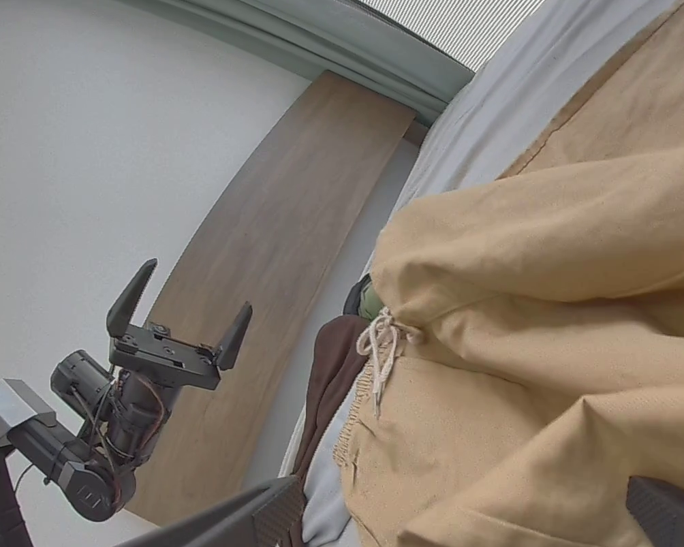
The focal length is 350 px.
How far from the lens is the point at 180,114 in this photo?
3.949 feet

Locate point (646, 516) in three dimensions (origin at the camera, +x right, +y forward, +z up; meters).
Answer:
(0.071, 0.053, -0.061)

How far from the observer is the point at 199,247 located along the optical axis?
1.011m

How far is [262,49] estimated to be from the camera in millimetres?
1309

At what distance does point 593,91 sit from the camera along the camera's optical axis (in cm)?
22.0

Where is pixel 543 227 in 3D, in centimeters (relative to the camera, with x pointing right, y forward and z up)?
(7.5, 11.9, 1.9)

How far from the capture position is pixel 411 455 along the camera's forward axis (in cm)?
23.6

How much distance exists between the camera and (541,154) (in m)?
0.270

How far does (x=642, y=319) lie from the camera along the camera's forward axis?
8.8 centimetres

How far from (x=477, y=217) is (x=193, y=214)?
103.6cm

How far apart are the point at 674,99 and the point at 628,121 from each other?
3.6cm

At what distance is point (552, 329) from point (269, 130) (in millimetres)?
1287

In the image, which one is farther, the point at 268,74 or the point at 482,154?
the point at 268,74

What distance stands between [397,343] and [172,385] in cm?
21.8

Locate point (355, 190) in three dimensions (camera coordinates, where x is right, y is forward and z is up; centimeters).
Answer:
(3.8, 113.8, 26.4)

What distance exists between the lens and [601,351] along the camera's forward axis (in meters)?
0.088

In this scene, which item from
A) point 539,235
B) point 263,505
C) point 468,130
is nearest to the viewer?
point 263,505

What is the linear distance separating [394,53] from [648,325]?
49.68 inches

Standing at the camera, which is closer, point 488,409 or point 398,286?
point 488,409

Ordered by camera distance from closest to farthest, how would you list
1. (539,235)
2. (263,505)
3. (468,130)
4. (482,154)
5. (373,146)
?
(263,505), (539,235), (482,154), (468,130), (373,146)

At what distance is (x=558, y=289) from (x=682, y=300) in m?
0.046

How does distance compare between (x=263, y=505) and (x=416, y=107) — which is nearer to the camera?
(x=263, y=505)

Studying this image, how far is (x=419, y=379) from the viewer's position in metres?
0.271
